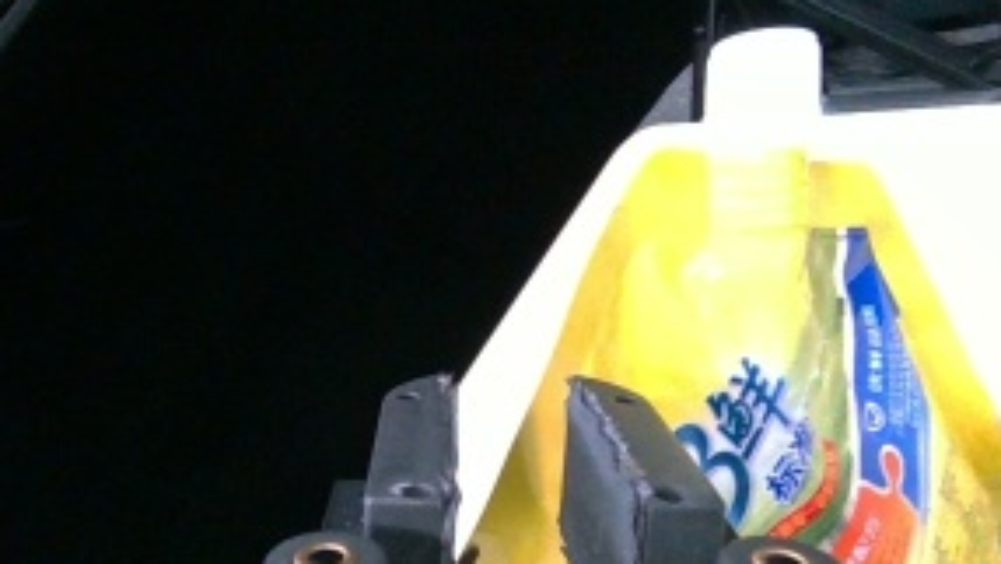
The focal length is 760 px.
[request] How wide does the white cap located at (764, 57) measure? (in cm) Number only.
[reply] 2.1
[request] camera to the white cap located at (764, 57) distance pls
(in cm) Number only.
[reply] 14.3
